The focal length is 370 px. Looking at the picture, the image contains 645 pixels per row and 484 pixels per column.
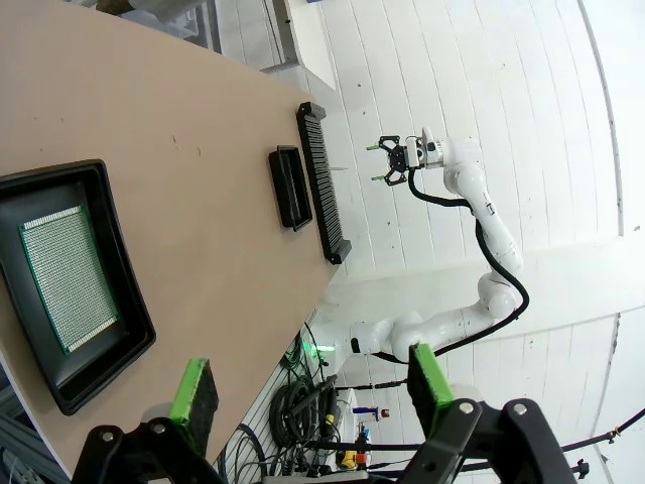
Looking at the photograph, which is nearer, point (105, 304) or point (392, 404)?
point (105, 304)

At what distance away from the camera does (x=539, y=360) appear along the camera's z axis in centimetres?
213.9

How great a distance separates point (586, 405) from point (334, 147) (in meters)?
2.74

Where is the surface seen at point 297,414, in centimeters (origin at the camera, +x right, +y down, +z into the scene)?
(-6.8, 48.7, 97.8)

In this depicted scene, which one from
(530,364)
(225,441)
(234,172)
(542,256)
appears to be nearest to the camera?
(225,441)

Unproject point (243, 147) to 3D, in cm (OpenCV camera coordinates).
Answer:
(-14.5, -18.4, 65.1)

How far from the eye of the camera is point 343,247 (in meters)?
1.15

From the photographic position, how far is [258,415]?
0.84 meters

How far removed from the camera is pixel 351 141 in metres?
2.16

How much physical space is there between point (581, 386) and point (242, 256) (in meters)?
2.77

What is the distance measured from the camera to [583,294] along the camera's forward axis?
6.242ft

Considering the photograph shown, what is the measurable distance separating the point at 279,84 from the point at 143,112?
1.876 feet

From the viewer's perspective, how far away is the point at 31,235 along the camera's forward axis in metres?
0.24

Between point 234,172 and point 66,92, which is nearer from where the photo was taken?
point 66,92

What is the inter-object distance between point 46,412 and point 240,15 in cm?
265.9

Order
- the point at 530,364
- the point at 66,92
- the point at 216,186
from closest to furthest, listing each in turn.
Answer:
1. the point at 66,92
2. the point at 216,186
3. the point at 530,364

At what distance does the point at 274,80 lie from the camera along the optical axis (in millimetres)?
855

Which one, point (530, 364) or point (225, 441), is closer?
point (225, 441)

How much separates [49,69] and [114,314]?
25.6 centimetres

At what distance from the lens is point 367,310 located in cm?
230.1

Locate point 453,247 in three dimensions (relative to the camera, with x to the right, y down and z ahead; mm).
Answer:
(811, 5, 2143)

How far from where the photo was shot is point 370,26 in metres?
1.94

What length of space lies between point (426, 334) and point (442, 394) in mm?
1064
